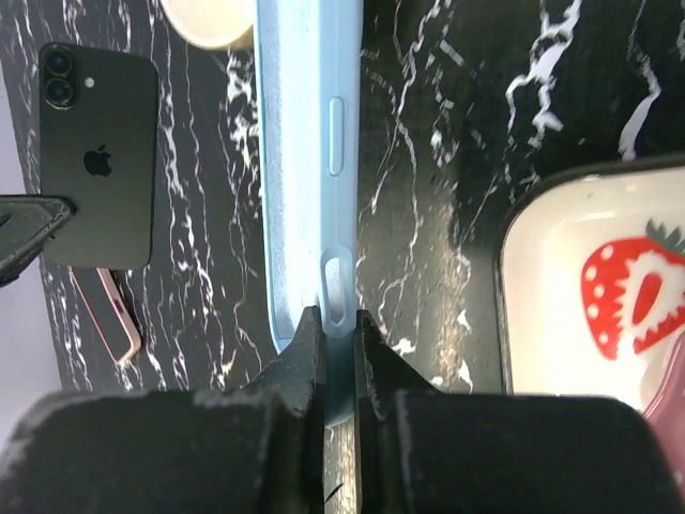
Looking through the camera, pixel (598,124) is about 7.4 inches away.
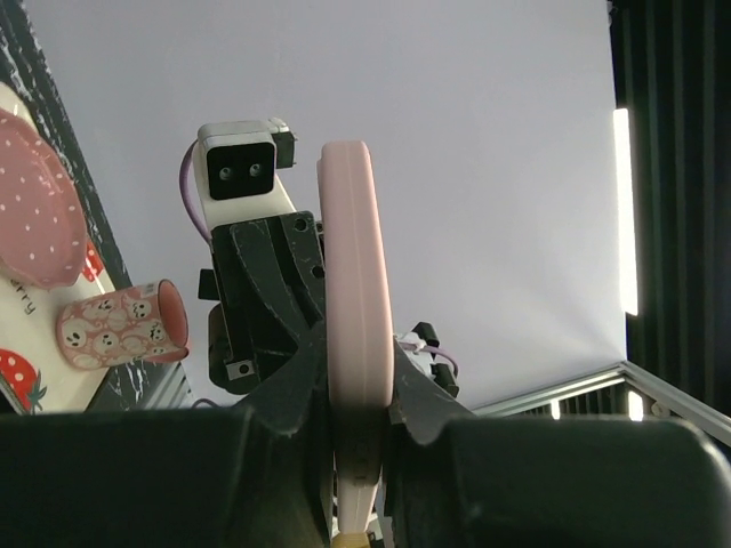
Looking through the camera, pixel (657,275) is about 90.5 inches away.
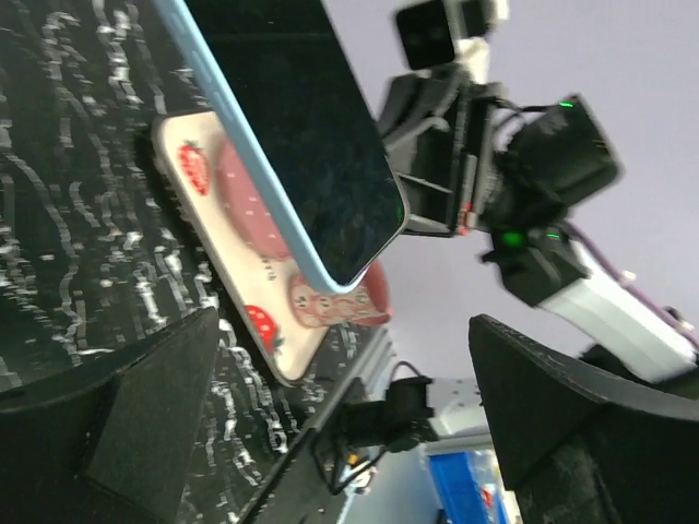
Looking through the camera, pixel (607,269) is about 15.0 inches away.
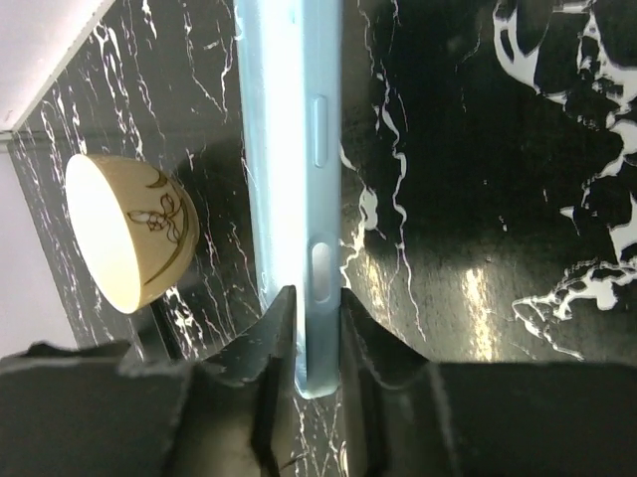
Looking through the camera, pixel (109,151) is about 15.0 inches away.
